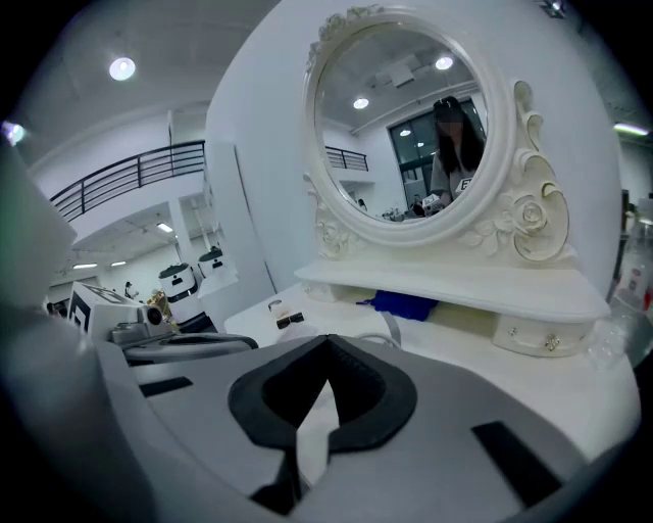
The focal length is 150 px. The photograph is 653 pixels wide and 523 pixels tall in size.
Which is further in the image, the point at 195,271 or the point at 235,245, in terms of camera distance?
the point at 195,271

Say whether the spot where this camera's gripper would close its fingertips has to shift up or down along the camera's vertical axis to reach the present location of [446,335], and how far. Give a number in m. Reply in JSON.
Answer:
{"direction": "down", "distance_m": 0.082}

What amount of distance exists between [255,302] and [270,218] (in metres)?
0.738

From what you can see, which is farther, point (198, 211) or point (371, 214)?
point (198, 211)

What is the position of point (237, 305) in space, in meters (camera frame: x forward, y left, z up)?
(1.121, 0.740, -0.366)

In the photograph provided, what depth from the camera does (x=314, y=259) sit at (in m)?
0.676

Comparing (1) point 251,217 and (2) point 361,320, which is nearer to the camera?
(2) point 361,320

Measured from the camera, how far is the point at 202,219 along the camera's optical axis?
347.3 centimetres

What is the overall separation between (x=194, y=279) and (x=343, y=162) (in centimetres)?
419.2

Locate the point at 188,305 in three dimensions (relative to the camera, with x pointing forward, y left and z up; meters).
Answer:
(1.831, 2.146, -0.691)

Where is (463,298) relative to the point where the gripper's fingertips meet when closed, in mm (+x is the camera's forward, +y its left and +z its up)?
(73, -204, -2)

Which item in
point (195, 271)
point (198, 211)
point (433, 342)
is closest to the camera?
point (433, 342)

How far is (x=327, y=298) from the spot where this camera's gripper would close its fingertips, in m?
0.358

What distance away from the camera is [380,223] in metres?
0.377

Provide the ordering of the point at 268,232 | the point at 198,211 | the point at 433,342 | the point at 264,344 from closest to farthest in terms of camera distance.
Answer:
1. the point at 433,342
2. the point at 264,344
3. the point at 268,232
4. the point at 198,211

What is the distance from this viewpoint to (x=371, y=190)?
14.140 ft

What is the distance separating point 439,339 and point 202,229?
5.081 metres

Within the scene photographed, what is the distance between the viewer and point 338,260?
1.751 ft

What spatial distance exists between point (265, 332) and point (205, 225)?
15.457 feet

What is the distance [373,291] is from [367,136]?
5.152 metres

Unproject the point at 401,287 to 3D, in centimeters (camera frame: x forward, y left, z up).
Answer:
(26.6, -13.4, -4.9)

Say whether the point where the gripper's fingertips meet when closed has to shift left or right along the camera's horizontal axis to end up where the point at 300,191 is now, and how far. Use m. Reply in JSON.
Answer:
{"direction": "left", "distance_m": 0.105}

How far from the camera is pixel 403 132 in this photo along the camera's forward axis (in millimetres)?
3159

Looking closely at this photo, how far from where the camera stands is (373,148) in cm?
383.3

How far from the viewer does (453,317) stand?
254 millimetres

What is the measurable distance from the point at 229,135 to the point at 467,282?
6.222 ft

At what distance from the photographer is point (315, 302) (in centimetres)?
48.1
